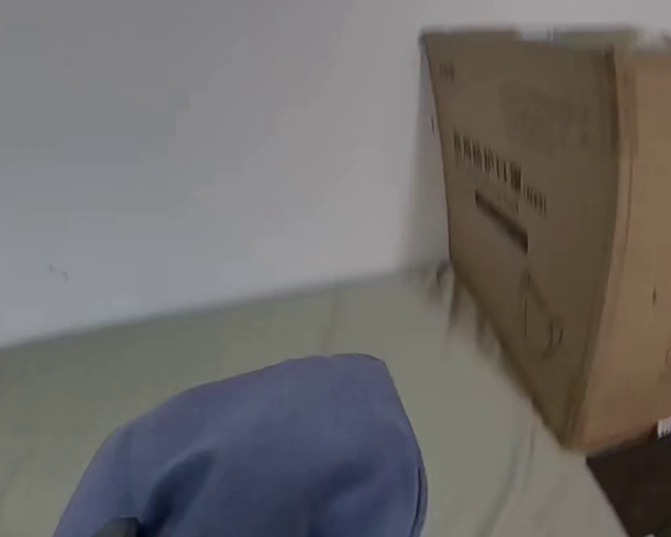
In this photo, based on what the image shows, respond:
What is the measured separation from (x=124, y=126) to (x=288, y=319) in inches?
21.29

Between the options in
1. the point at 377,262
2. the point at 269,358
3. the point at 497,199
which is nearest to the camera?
the point at 497,199

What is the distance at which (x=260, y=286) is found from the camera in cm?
113.4

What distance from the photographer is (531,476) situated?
59.3 centimetres

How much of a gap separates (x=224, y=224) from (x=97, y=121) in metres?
0.363

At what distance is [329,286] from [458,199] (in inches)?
13.75

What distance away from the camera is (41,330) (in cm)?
108.9

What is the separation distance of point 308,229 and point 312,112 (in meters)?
0.260

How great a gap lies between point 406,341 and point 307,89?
0.531 metres

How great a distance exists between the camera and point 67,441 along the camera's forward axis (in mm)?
722

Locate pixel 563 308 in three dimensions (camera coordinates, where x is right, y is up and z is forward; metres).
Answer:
(0.314, -0.045, 0.628)

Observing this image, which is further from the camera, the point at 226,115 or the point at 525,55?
the point at 226,115

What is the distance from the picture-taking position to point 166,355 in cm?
94.7

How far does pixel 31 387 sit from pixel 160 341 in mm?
315

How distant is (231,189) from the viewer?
102.8 cm

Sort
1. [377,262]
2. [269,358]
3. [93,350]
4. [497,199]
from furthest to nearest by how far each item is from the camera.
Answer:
[377,262] > [93,350] > [269,358] > [497,199]

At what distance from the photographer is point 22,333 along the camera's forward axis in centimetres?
108.5

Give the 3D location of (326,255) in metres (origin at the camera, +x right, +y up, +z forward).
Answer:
(-0.020, 0.030, 1.126)

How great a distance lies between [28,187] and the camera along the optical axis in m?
0.938

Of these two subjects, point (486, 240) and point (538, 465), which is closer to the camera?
point (538, 465)

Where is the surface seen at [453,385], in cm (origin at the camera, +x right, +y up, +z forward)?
(19.8, -18.0, 77.1)

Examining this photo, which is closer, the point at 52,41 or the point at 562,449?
the point at 562,449

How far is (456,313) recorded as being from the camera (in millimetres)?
956
